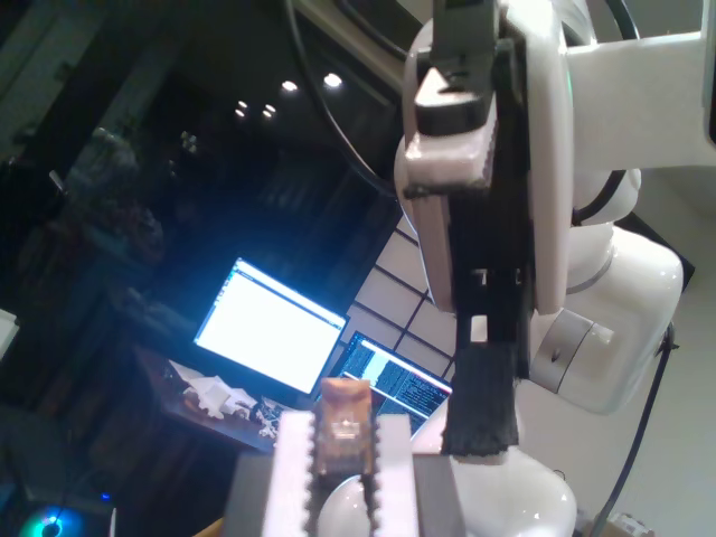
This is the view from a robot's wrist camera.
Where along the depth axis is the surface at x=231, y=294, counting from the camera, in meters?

1.817

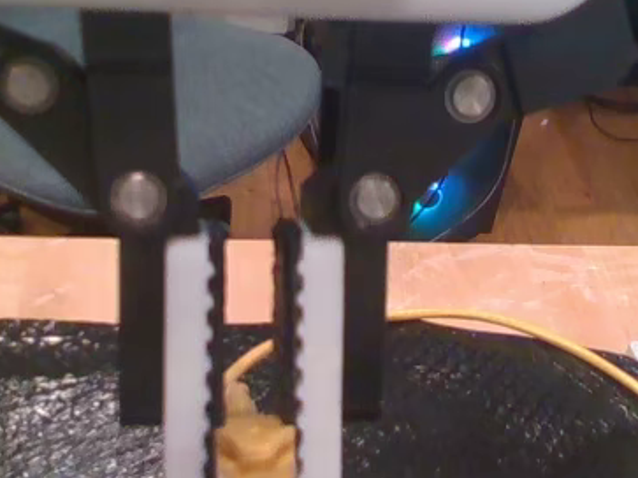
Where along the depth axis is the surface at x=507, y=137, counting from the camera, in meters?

1.589

